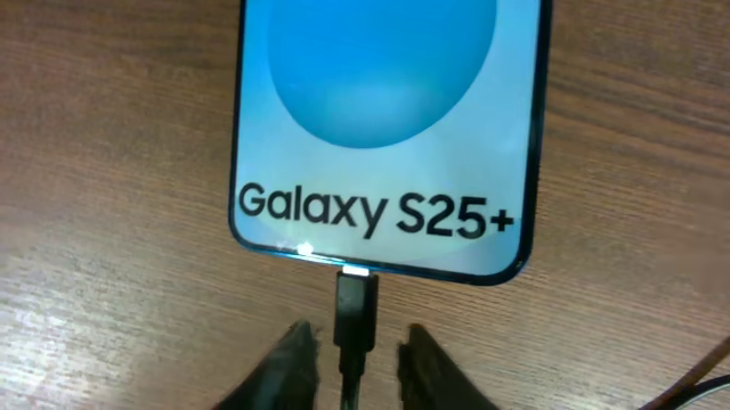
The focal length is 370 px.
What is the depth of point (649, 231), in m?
0.17
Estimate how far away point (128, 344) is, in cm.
17.9
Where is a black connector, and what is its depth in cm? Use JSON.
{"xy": [356, 313], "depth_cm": 8.7}
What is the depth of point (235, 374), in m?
0.18
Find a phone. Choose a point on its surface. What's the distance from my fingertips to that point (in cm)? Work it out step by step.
Where the fingertips would meet: at (360, 339), depth ≈ 9.5 cm
Phone: at (391, 85), depth ≈ 8.0 cm
Ahead = object depth - fingertip depth = 8.0 - 9.5 = -1.5 cm
Right of the fingertips ≈ 0.7 cm
Down from the fingertips ≈ -6.1 cm
Straight-line distance = sqrt(ahead^2 + right^2 + down^2) = sqrt((-1.5)^2 + 0.7^2 + (-6.1)^2) = 6.3 cm
